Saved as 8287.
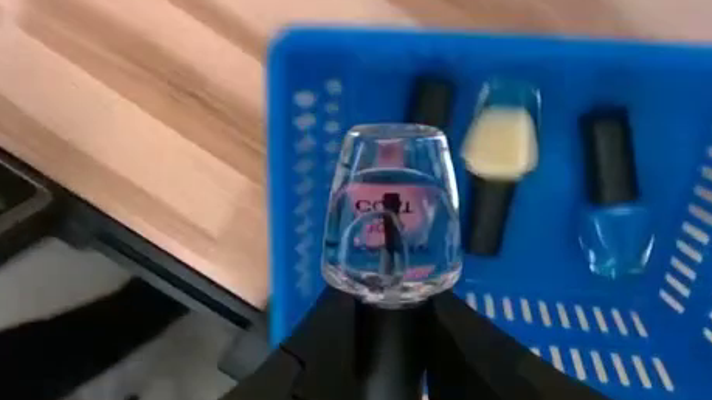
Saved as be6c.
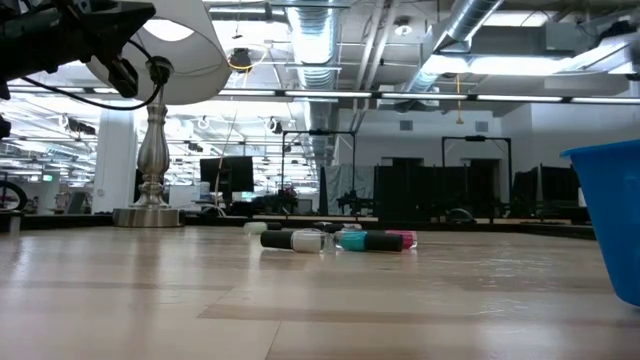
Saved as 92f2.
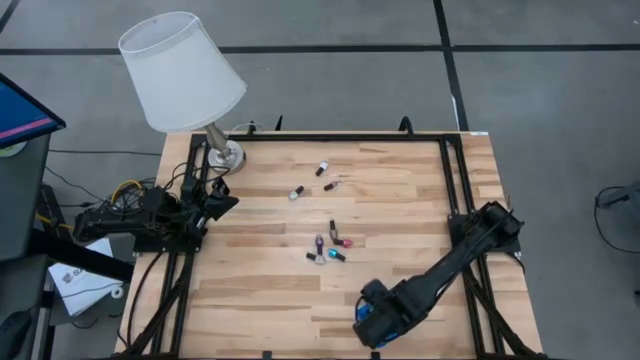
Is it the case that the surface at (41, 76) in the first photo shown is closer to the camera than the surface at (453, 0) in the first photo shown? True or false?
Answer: False
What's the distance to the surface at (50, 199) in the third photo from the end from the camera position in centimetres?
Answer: 21.2 cm
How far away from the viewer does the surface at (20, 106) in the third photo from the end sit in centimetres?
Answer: 21.2 cm
